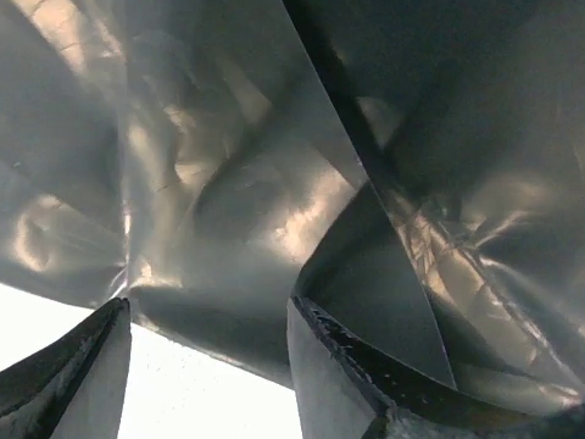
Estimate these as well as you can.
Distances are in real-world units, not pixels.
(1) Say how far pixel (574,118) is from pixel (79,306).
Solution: Approx. 15.8 cm
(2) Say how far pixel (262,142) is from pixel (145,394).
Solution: Approx. 12.3 cm
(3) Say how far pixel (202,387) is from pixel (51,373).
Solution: Approx. 11.3 cm
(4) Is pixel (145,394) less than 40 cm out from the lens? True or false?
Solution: True
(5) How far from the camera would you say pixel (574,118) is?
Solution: Approx. 11.6 cm
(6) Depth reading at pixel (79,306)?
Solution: Approx. 18.3 cm
